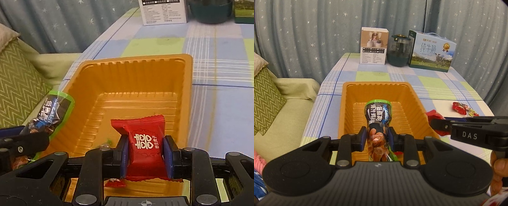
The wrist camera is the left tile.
**i need the depth for the red candy located at x=144, y=142**
137 millimeters

**farther from camera: the spot at pixel x=21, y=88 or the spot at pixel x=83, y=184?**
the spot at pixel x=21, y=88

**From this vantage point, how far off is the spot at pixel x=47, y=161?**
86 millimeters

**is the spot at pixel x=177, y=85 closer than 500 millimeters to the camera
(yes/no)**
yes

